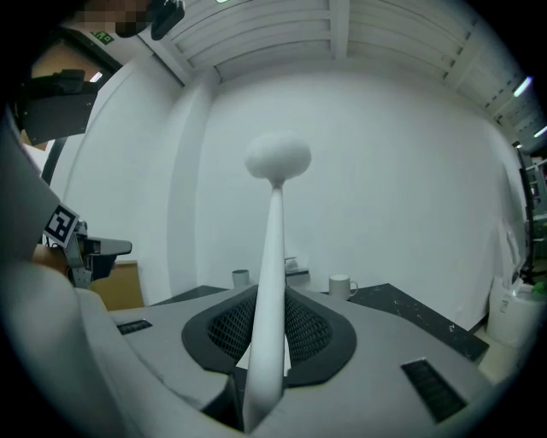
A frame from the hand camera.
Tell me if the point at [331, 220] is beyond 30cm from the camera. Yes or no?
Yes
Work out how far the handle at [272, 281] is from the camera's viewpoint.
About 9.9cm
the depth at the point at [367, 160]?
About 60.1cm
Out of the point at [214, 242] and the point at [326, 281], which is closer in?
The point at [326, 281]
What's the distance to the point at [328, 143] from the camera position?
About 65.4cm
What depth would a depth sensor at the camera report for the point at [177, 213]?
About 64.4cm
